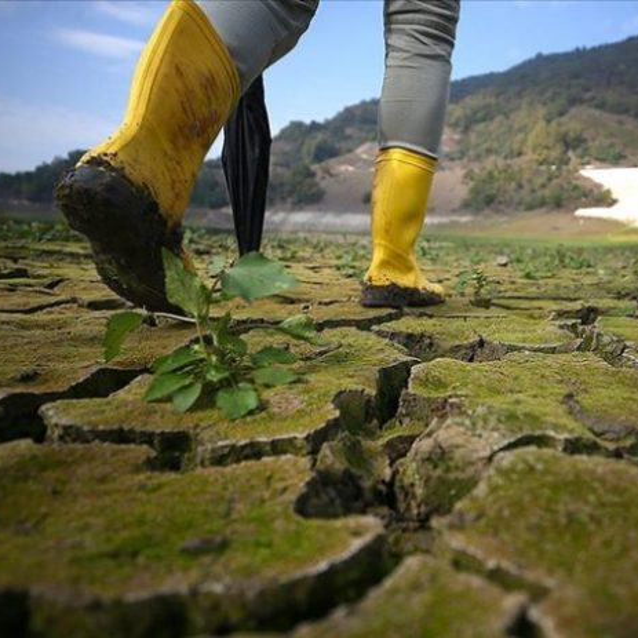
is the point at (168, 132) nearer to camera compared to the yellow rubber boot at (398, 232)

Yes

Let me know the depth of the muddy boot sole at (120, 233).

Around 922 mm

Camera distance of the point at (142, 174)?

Around 926 mm

